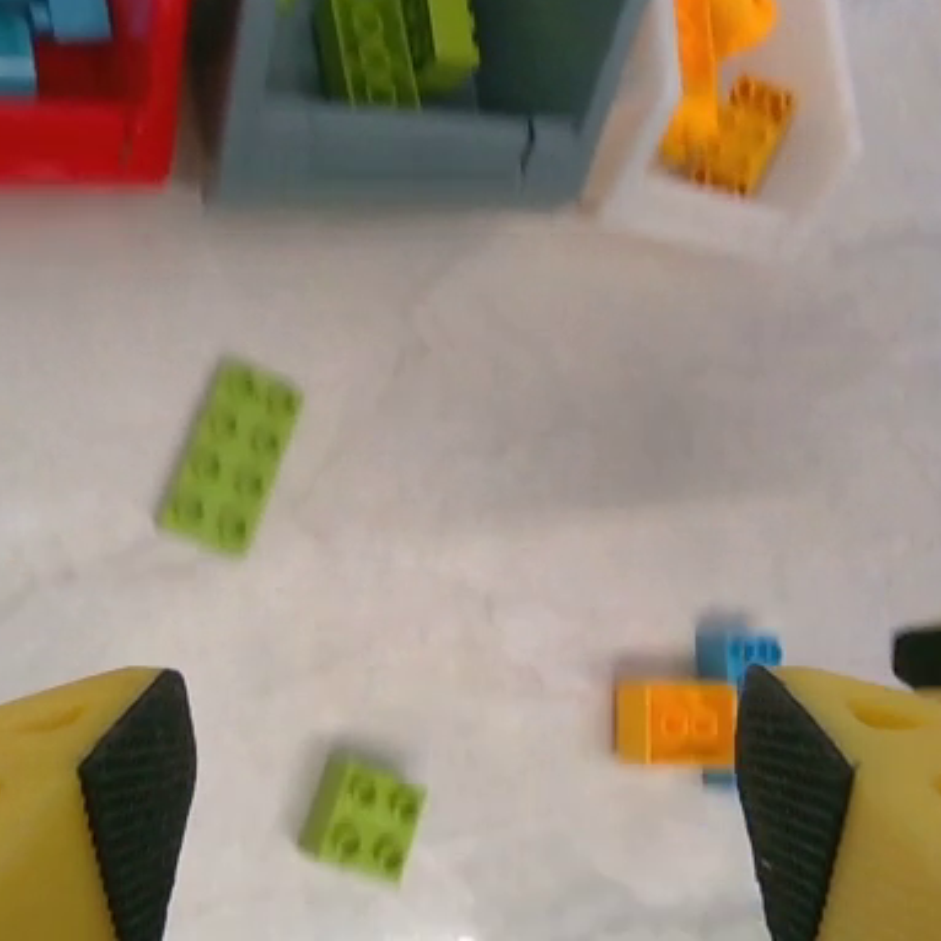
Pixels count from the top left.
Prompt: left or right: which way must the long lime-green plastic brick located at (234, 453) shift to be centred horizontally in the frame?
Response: right

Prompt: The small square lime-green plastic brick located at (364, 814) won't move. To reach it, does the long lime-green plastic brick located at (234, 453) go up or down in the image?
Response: down

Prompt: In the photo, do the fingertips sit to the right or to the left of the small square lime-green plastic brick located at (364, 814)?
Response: right

